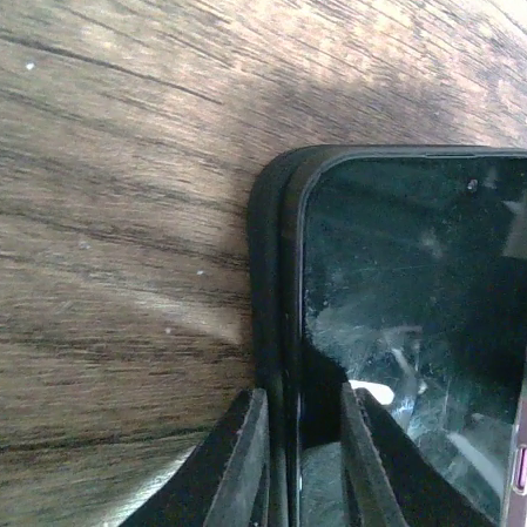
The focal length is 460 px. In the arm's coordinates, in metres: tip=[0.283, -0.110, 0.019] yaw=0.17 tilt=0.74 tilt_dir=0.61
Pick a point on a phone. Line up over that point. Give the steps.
Phone: at (405, 248)
Spot straight below the gripper: (304, 416)
Offset right in the picture ≈ 0.018 m
Offset up in the picture ≈ 0.034 m
Picture right, in the arm's axes = (cos(yaw), sin(yaw)) = (cos(0.17), sin(0.17)) = (0.986, 0.169)
Picture up, in the arm's axes = (-sin(yaw), cos(yaw)) = (-0.169, 0.986)
Move = offset right × picture right + offset up × picture up = 0.018 × (0.986, 0.169) + 0.034 × (-0.169, 0.986) = (0.012, 0.037) m
Target = tip + move = (0.283, -0.110) + (0.012, 0.037) = (0.295, -0.073) m
Distance to move = √(0.012² + 0.037²) = 0.039 m
Lined up before the move (within 0.02 m)? 0.039 ≥ 0.02, so no
